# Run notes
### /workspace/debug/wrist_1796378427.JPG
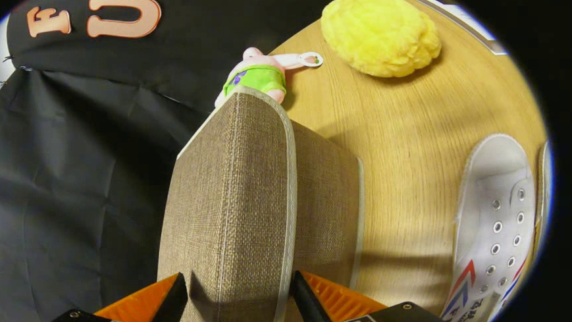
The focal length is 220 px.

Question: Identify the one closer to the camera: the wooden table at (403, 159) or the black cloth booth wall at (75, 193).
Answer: The wooden table

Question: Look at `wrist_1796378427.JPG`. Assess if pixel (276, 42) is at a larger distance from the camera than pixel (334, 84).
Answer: Yes

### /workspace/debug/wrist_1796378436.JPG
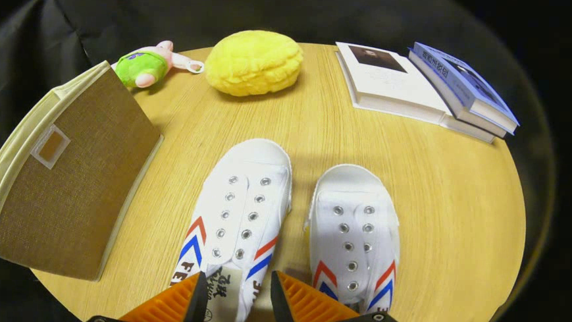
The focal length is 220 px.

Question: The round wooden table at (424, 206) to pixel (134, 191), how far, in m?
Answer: 0.366 m

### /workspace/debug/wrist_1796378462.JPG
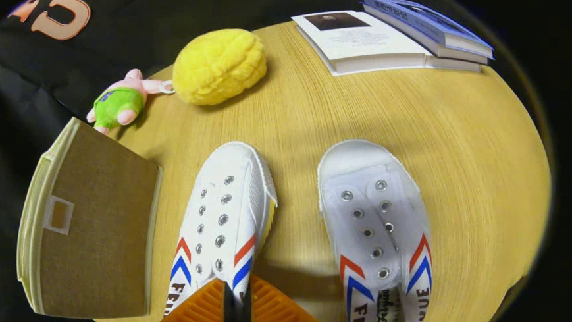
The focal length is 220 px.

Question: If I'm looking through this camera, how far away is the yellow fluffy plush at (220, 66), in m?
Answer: 0.240 m

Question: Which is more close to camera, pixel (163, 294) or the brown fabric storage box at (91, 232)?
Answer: The brown fabric storage box at (91, 232)

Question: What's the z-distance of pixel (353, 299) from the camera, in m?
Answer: 0.113 m

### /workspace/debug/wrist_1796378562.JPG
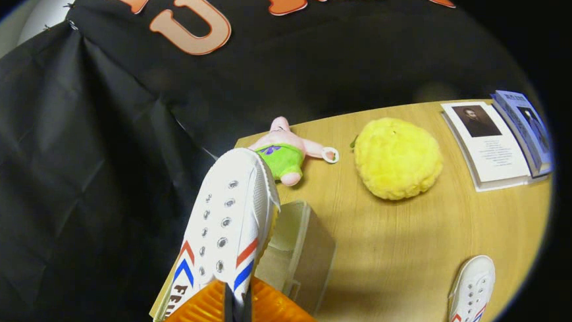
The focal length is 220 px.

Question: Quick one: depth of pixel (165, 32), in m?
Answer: 0.624 m

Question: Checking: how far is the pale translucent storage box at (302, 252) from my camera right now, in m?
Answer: 0.213 m

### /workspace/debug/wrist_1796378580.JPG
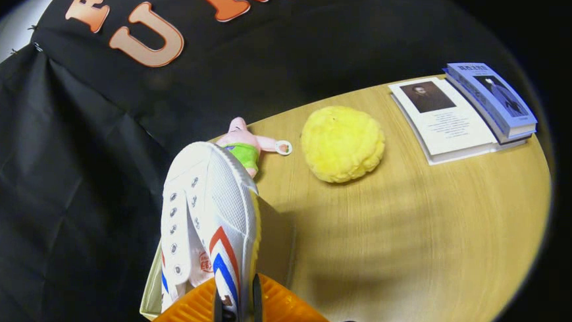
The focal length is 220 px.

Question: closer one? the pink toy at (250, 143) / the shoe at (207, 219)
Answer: The shoe

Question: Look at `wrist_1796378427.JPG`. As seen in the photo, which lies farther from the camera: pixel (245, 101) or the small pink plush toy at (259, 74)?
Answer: The small pink plush toy at (259, 74)

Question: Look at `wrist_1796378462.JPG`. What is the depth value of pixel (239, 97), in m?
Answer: 0.311 m

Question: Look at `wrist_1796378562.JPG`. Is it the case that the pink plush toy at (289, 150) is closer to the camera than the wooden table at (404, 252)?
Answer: No

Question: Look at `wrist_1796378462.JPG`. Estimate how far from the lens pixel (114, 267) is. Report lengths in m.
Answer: 0.157 m

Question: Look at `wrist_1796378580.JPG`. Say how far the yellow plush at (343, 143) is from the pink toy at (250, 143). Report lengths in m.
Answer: 0.269 m

